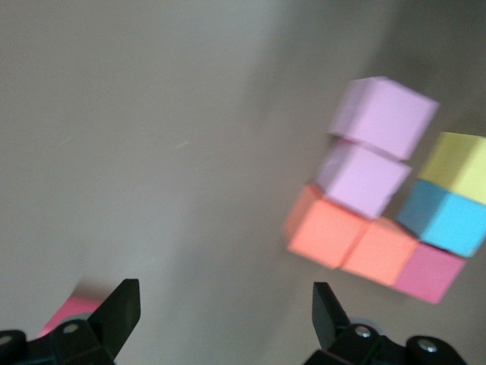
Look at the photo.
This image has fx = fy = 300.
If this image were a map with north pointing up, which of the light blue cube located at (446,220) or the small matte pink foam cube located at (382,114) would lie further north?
the small matte pink foam cube
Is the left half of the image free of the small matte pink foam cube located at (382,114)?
yes
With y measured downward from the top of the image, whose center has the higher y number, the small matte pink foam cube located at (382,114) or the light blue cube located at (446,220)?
the light blue cube
